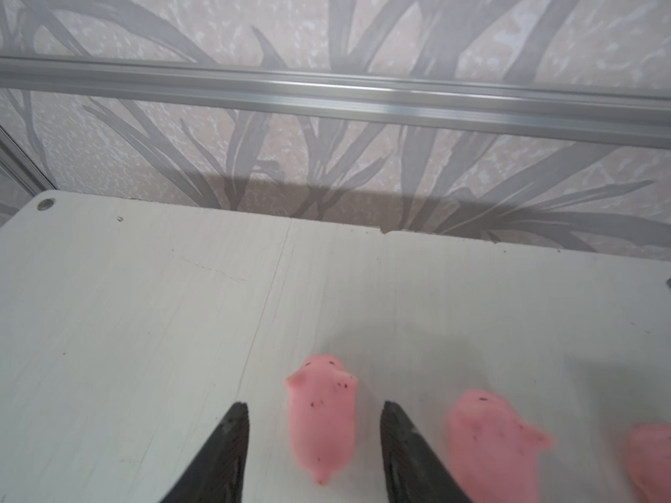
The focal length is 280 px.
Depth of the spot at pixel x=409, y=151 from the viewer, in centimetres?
approx. 33.9 cm
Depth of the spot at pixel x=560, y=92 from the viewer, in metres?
approx. 0.253 m
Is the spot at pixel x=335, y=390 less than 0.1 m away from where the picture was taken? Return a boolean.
false
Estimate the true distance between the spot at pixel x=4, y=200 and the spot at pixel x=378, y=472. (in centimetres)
approx. 74.6 cm
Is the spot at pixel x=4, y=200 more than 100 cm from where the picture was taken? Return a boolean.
false
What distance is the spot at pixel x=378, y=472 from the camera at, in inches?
approx. 5.1 in
